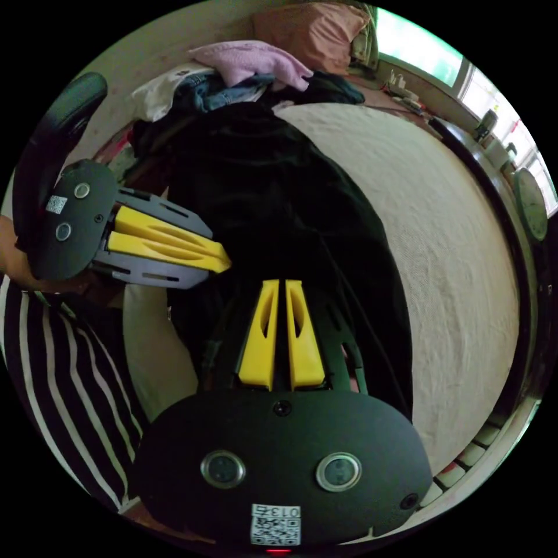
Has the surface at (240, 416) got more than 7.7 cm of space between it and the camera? no
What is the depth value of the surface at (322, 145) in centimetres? 23 cm from the camera.
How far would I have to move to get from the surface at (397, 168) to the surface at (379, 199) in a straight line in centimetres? About 11 cm apart.
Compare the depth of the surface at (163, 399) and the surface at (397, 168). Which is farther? Looks like the surface at (397, 168).
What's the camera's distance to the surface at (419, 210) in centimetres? 20 cm.
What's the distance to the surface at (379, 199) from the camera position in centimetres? Around 20 cm.
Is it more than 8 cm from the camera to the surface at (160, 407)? yes
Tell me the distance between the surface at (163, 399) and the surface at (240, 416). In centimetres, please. approx 25 cm
